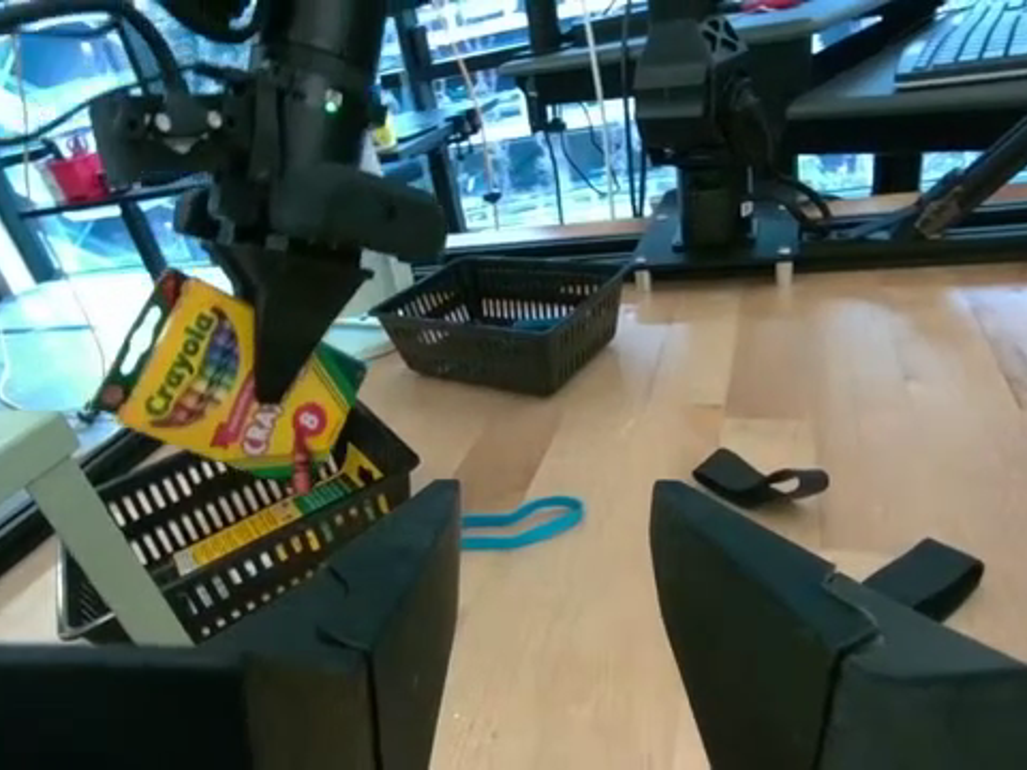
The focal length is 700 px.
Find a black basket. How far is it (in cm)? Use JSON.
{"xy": [506, 302], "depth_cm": 54.6}
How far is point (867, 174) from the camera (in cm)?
76.2
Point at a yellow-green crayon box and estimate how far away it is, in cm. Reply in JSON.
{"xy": [180, 396], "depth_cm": 30.6}
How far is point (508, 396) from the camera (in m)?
0.459
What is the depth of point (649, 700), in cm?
24.9
